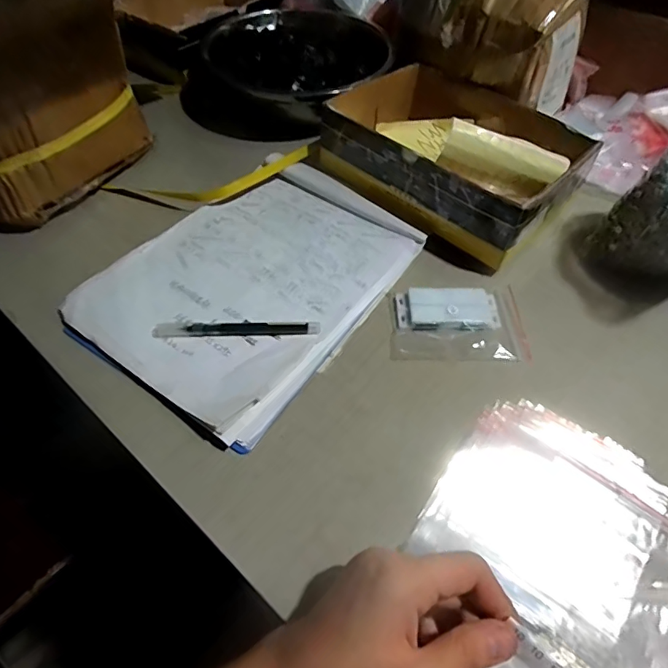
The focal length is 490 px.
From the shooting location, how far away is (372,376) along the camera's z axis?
41.3cm

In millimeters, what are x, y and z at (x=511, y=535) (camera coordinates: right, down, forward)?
(120, 136, 329)

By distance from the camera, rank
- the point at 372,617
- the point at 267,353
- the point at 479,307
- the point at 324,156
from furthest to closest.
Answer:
the point at 324,156, the point at 479,307, the point at 267,353, the point at 372,617

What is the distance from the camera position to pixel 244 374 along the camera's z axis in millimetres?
391

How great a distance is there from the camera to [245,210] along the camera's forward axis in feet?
1.692

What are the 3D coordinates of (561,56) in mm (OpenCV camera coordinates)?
(255, -311, 545)

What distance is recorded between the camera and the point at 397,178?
1.629 feet

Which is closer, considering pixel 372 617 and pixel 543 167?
pixel 372 617

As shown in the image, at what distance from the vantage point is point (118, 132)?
1.744 ft

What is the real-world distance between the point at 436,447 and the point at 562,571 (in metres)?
0.113

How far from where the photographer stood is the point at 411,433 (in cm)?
38.2

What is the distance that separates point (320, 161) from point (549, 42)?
0.895ft

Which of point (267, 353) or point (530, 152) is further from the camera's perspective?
point (530, 152)

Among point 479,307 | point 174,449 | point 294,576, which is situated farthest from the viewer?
point 479,307

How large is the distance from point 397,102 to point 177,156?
0.941ft

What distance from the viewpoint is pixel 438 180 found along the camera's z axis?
0.462 meters

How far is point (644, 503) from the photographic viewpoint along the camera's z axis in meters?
0.344

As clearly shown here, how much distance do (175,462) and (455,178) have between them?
13.42 inches

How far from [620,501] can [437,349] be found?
174 mm

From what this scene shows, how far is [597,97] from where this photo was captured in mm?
651

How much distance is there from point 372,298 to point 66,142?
33.5 cm

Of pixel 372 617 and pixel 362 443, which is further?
pixel 362 443

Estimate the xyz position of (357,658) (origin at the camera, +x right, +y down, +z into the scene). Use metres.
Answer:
(0.012, 0.158, 0.237)
